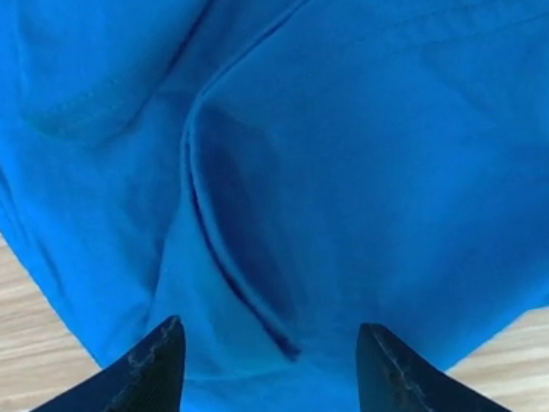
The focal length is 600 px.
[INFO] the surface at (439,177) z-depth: 5 inches
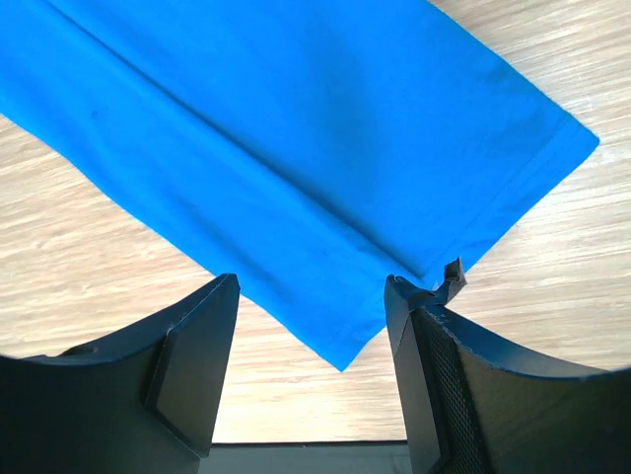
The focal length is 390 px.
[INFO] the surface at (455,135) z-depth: 8 inches
